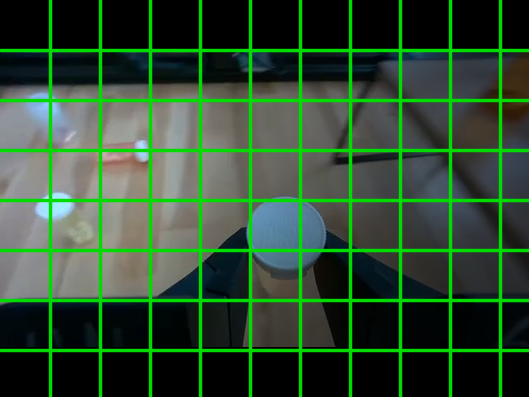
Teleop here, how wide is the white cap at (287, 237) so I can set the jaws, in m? 0.027m.
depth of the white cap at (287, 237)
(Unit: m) 0.088m.
